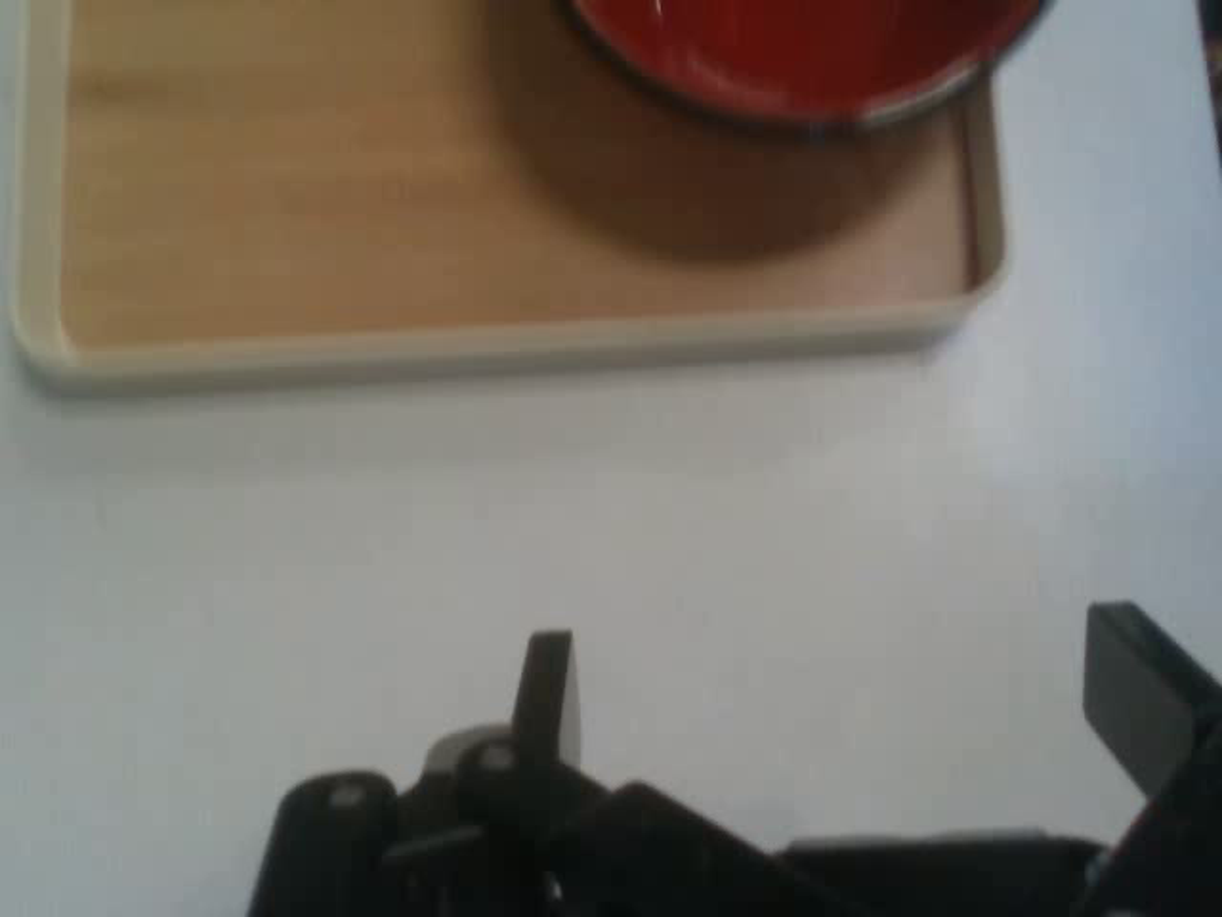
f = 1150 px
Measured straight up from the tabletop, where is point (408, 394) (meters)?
0.000 m
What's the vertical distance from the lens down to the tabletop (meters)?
0.349 m
